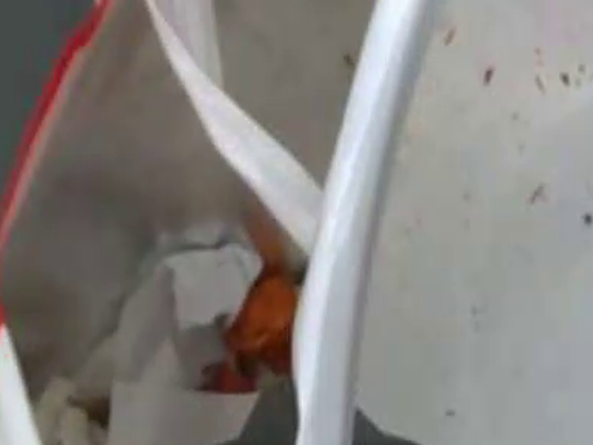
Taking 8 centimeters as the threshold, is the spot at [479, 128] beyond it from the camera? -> Yes
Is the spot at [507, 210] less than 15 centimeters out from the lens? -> No
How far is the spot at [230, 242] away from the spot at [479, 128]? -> 22.2 centimeters
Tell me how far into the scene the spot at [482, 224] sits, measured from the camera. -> 18.7 centimeters
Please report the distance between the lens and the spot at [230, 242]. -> 38.9 centimeters
